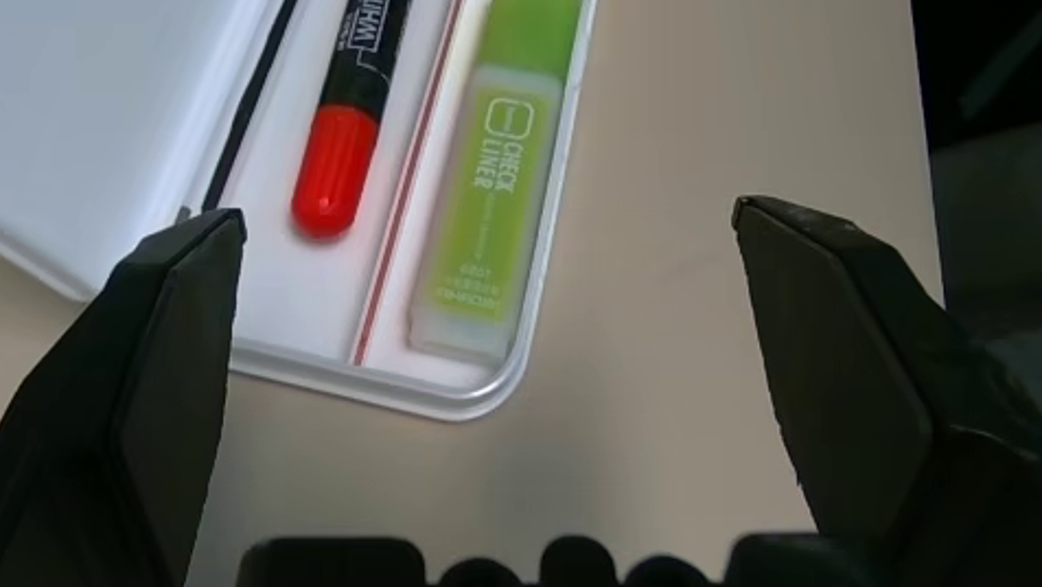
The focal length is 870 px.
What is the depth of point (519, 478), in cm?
19.3
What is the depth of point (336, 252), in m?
0.216
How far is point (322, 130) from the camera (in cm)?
22.2
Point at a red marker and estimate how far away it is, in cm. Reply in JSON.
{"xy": [344, 132], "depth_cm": 22.1}
